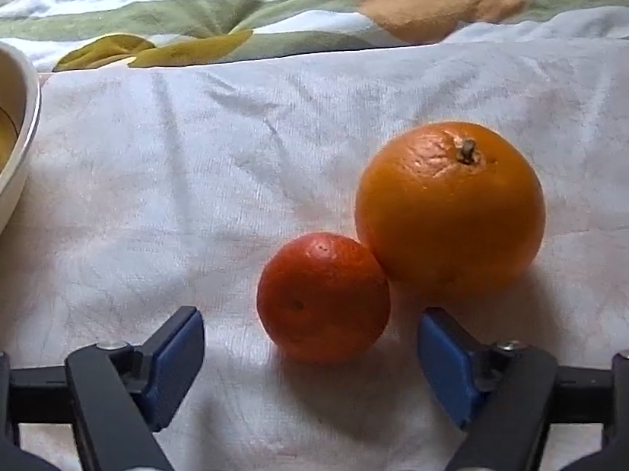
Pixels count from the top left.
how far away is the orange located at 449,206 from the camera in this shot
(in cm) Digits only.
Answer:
15.7
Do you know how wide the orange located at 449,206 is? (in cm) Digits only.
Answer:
5.8
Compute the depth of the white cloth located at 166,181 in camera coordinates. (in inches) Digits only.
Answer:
8.8
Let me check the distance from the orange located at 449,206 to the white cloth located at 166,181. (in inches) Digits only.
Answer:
4.6
